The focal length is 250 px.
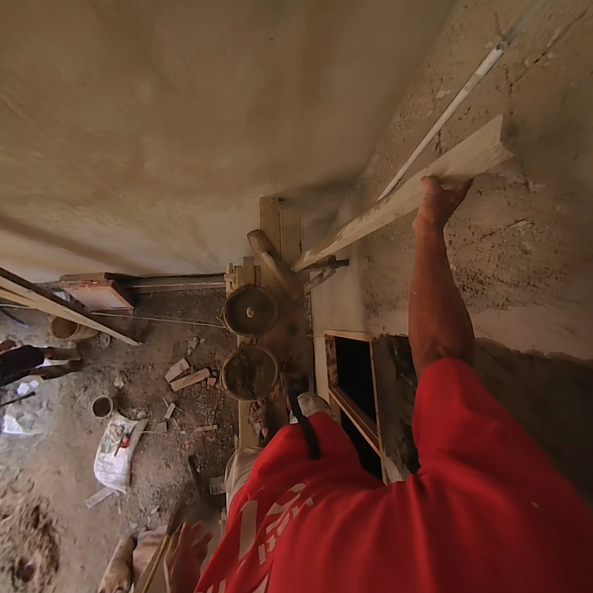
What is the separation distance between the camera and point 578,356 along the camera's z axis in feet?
1.256

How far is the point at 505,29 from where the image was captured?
1.649 feet

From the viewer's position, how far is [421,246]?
45.4 cm

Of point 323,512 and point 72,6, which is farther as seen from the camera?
point 72,6

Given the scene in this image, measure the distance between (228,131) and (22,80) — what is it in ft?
2.038

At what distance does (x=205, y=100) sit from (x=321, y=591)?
3.836 ft

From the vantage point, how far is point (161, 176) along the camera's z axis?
125.3 centimetres

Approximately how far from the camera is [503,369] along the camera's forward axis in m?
0.510

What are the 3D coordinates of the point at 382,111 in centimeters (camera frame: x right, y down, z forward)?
(34.8, -74.9, 101.1)

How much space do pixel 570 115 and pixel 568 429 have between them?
0.502m

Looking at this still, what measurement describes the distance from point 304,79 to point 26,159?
127.4 cm

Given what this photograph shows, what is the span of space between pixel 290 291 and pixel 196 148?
0.793 meters

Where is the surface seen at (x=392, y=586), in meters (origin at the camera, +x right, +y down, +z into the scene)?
(0.061, 0.184, 0.158)

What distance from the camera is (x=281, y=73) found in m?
0.740

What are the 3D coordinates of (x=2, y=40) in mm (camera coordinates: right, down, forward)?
(-790, -688, 670)

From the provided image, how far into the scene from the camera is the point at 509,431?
0.233 meters

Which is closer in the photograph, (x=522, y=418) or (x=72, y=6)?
(x=522, y=418)

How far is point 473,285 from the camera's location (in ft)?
1.946

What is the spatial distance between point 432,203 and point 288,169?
952 millimetres

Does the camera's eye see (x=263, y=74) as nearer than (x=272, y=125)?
Yes

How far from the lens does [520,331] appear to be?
18.57 inches

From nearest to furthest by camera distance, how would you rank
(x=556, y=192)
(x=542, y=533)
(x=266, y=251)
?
(x=542, y=533)
(x=556, y=192)
(x=266, y=251)

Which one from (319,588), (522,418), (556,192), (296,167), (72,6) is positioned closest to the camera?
(319,588)
